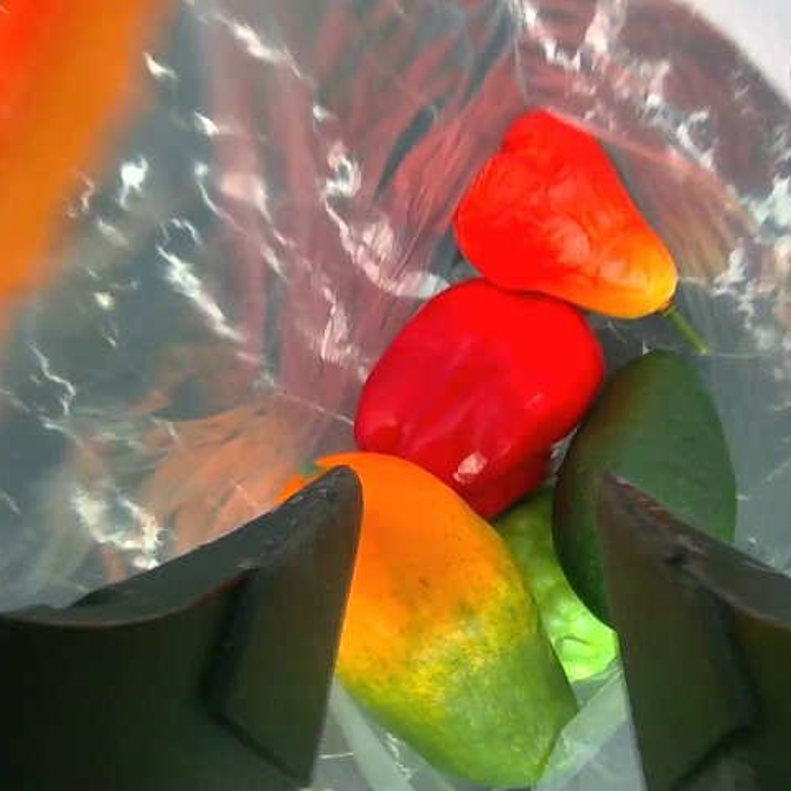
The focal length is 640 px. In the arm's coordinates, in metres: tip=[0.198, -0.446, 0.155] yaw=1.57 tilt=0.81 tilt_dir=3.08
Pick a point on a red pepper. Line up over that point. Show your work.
Red pepper: at (477, 388)
Where the gripper would land: (466, 447)
Offset right in the image ≈ 0.003 m
Offset up in the image ≈ 0.020 m
Image right, in the arm's axes = (cos(yaw), sin(yaw)) = (cos(1.57), sin(1.57)) = (0.001, 1.000)
Image up, in the arm's axes = (-sin(yaw), cos(yaw)) = (-1.000, 0.001)
Move = offset right · image right + offset up · image up = 0.003 · (0.001, 1.000) + 0.020 · (-1.000, 0.001) = (-0.020, 0.003) m
Target = tip + move = (0.198, -0.446) + (-0.020, 0.003) = (0.178, -0.443) m
Distance to move = √((-0.020)² + 0.003²) = 0.02022 m
Lined up already (within 0.02 m)? 0.02022 ≥ 0.02, so no
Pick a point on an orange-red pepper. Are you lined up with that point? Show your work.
Orange-red pepper: at (559, 216)
Where the gripper would land: (466, 447)
Offset right in the image ≈ 0.031 m
Offset up in the image ≈ 0.079 m
Image right, in the arm's axes = (cos(yaw), sin(yaw)) = (cos(1.57), sin(1.57)) = (0.001, 1.000)
Image up, in the arm's axes = (-sin(yaw), cos(yaw)) = (-1.000, 0.001)
Move = offset right · image right + offset up · image up = 0.031 · (0.001, 1.000) + 0.079 · (-1.000, 0.001) = (-0.079, 0.031) m
Target = tip + move = (0.198, -0.446) + (-0.079, 0.031) = (0.119, -0.415) m
Distance to move = √((-0.079)² + 0.031²) = 0.085 m
Lined up (within 0.02 m)? 0.085 ≥ 0.02, so no
